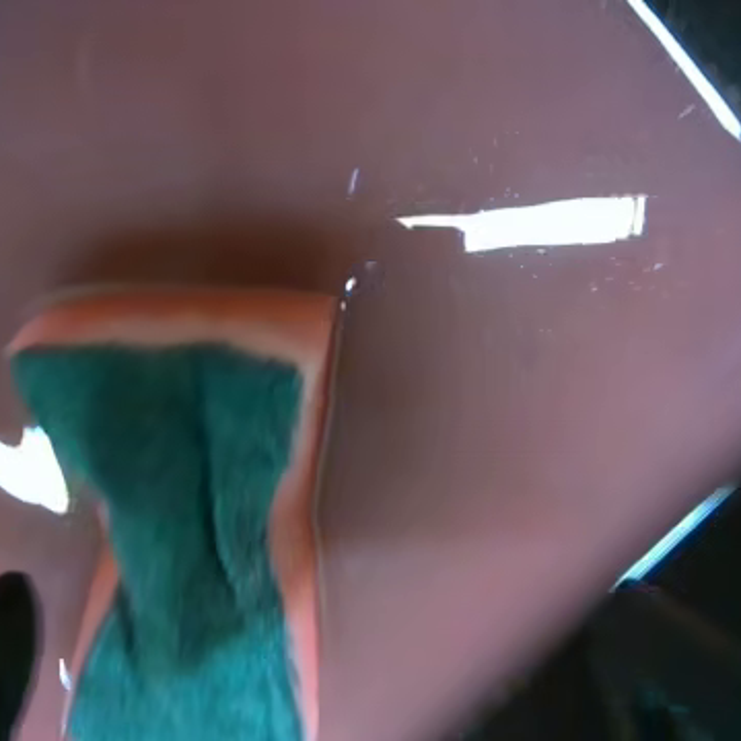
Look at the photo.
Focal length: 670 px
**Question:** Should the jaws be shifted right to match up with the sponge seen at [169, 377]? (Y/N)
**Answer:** N

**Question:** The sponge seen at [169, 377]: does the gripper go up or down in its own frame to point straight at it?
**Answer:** It's up.

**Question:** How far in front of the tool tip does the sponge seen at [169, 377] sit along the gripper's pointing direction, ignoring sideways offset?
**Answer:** Still 0.8 in.

